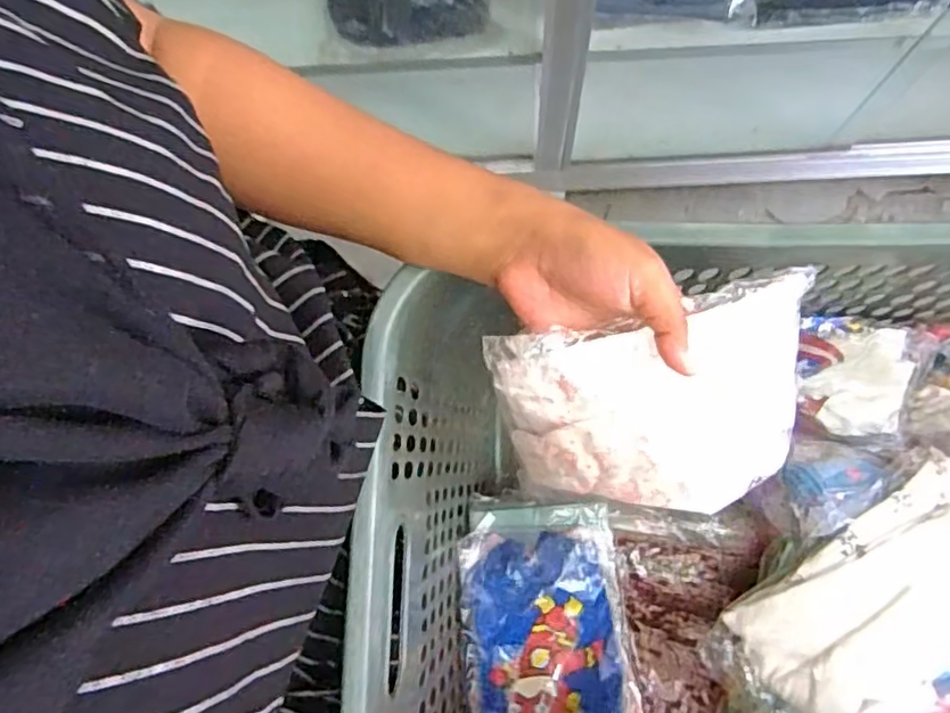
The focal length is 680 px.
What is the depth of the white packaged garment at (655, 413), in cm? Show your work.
Endpoints: (483, 356), (814, 281)
Physical size ≈ 18.3 cm
Size in the image = √((814 - 483)² + (356 - 281)²) = 339 px
Distance = focal length · physical size / size in the image = 680 · 18.3 / 339 = 36.7 cm
